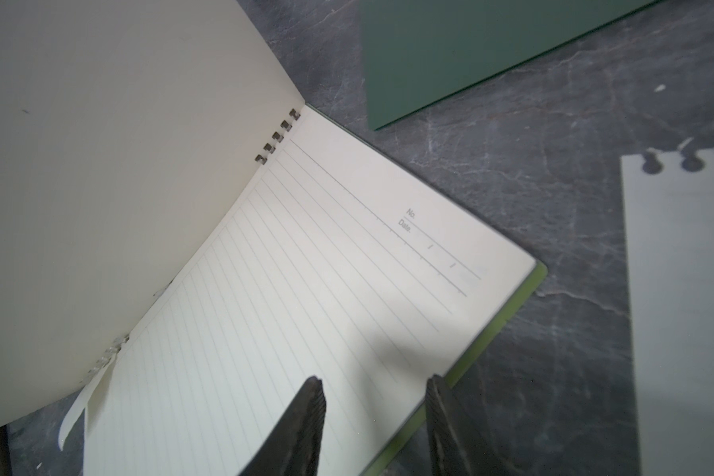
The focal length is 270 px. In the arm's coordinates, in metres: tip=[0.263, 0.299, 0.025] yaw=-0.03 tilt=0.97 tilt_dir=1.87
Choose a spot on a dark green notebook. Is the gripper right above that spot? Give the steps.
Dark green notebook: pixel (435, 45)
Where the gripper would land: (389, 387)
Offset right in the image ≈ 0.036 m
Offset up in the image ≈ 0.166 m
Image right, in the arm's axes = (cos(yaw), sin(yaw)) = (cos(-0.03), sin(-0.03)) = (1.000, -0.030)
Image up, in the arm's axes = (-sin(yaw), cos(yaw)) = (0.030, 1.000)
Move = offset right × image right + offset up × image up = 0.036 × (1.000, -0.030) + 0.166 × (0.030, 1.000) = (0.041, 0.165) m
Target = tip + move = (0.263, 0.299) + (0.041, 0.165) = (0.304, 0.464) m
Distance to move = √(0.041² + 0.165²) = 0.170 m
Lined up (within 0.02 m)? 0.170 ≥ 0.02, so no
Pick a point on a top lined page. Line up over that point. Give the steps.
Top lined page: pixel (348, 281)
Where the gripper would land: (389, 387)
Offset right in the image ≈ -0.019 m
Offset up in the image ≈ 0.041 m
Image right, in the arm's axes = (cos(yaw), sin(yaw)) = (cos(-0.03), sin(-0.03)) = (1.000, -0.030)
Image up, in the arm's axes = (-sin(yaw), cos(yaw)) = (0.030, 1.000)
Move = offset right × image right + offset up × image up = -0.019 × (1.000, -0.030) + 0.041 × (0.030, 1.000) = (-0.018, 0.042) m
Target = tip + move = (0.263, 0.299) + (-0.018, 0.042) = (0.245, 0.341) m
Distance to move = √((-0.018)² + 0.042²) = 0.046 m
Lined up already (within 0.02 m)? 0.046 ≥ 0.02, so no
